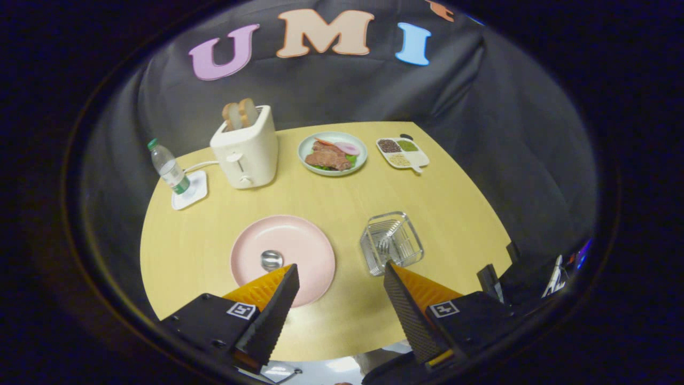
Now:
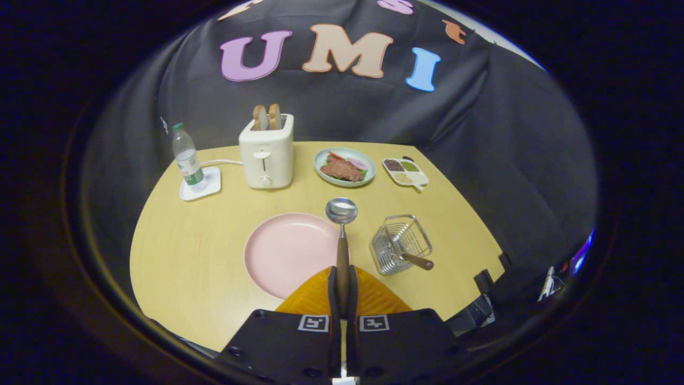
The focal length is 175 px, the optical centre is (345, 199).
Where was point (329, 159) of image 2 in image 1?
[316, 146]
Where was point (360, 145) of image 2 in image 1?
[351, 126]
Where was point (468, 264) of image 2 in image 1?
[472, 259]
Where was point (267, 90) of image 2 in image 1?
[246, 81]
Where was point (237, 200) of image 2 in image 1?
[223, 203]
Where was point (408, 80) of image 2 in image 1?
[398, 55]
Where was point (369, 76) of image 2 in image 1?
[353, 54]
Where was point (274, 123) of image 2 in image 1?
[246, 120]
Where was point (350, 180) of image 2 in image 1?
[337, 169]
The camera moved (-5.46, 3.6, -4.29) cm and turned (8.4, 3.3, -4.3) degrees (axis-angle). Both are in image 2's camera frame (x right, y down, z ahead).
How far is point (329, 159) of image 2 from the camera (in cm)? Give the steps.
Match in image 1: (316, 146)
Lens distortion: too large to triangulate
Depth by eye ≈ 55.0 cm
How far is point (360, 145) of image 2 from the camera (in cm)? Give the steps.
Match in image 1: (351, 126)
Lens distortion: too large to triangulate
Depth by eye ≈ 73.6 cm
